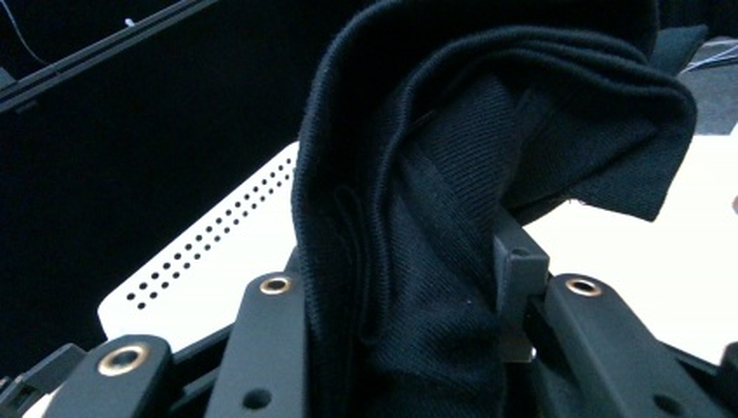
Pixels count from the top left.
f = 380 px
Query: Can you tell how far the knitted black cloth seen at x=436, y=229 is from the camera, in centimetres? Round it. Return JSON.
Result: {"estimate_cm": 8}
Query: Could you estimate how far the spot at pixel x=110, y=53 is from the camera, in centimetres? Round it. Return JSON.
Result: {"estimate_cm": 91}
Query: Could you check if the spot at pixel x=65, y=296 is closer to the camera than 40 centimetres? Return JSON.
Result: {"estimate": false}
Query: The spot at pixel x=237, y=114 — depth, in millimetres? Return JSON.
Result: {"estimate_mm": 1160}
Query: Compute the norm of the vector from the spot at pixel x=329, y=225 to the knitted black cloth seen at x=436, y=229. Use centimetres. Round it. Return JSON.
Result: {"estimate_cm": 2}
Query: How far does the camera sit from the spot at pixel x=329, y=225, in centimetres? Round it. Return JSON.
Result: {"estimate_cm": 8}
